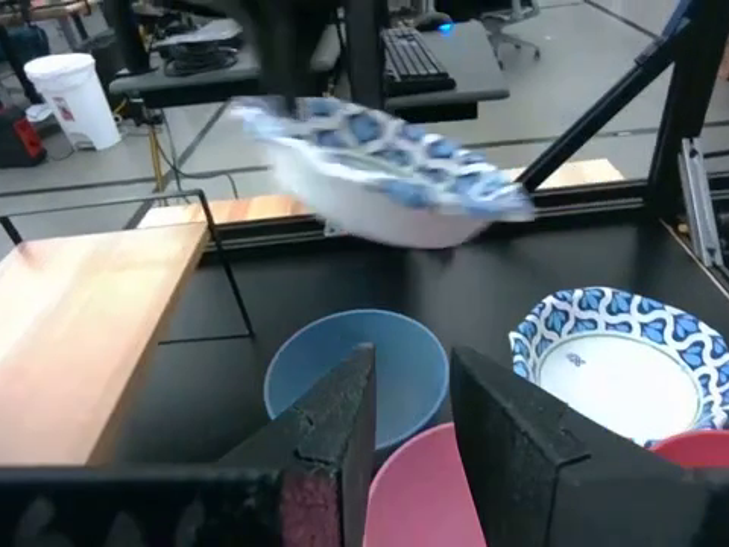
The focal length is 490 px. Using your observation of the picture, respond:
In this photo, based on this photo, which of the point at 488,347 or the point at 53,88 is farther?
the point at 53,88

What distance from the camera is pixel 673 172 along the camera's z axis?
617mm

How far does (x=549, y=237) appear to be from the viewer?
640mm

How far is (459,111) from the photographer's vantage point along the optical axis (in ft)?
3.248

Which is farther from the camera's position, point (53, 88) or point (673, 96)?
point (53, 88)

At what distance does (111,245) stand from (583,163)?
2.290ft

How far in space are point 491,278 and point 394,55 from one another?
2.411ft

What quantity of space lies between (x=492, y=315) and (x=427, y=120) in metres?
0.579

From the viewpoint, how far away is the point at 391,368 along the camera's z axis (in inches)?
18.07

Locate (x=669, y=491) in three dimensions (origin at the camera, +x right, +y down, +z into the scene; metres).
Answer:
(0.025, 0.018, 0.040)

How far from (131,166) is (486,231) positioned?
3.187 meters

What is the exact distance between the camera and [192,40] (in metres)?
1.010

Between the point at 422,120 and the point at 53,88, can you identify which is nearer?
the point at 422,120

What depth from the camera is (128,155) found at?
3.425 metres

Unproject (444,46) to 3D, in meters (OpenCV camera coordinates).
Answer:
(0.200, -0.570, 1.234)

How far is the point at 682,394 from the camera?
415 mm

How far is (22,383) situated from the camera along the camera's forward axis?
0.326 meters
